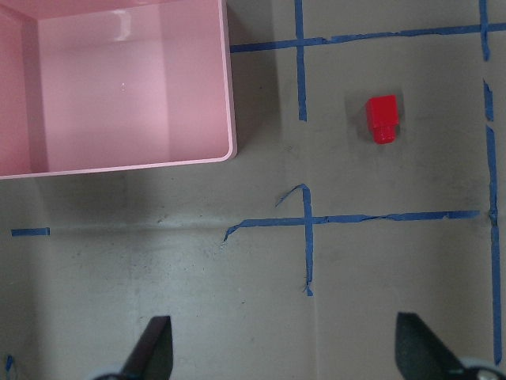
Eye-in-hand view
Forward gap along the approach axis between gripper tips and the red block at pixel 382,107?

30.8 centimetres.

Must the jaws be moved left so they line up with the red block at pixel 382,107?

No.

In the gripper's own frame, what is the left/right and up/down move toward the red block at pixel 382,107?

Right by 14.4 centimetres; up by 12.6 centimetres.

